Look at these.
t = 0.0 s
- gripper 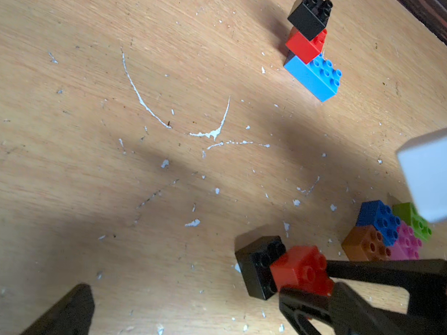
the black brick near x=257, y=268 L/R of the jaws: Right
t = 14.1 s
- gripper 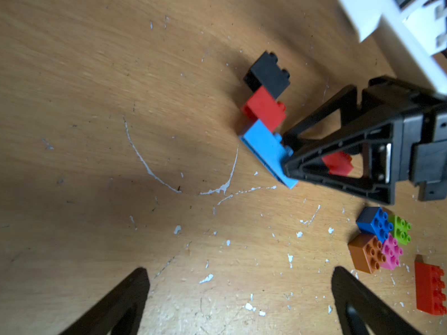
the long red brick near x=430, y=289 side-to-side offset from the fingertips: Right: 0.28 m
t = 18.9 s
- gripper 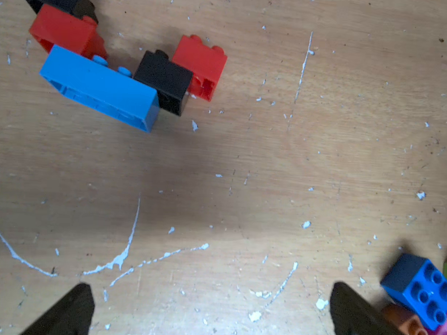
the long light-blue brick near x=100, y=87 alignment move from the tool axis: Left: 0.06 m, then up: 0.06 m
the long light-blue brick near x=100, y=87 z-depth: 0.14 m
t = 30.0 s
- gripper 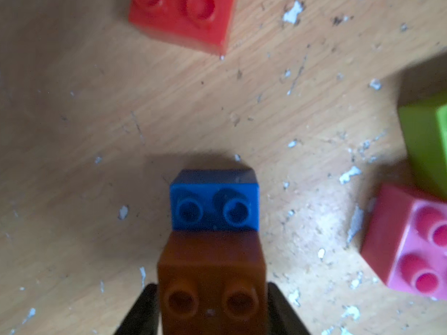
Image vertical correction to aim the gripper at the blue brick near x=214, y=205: Up
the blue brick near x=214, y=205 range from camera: 0.09 m
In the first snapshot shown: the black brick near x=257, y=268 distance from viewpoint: 0.17 m
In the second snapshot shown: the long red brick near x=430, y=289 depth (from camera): 0.27 m
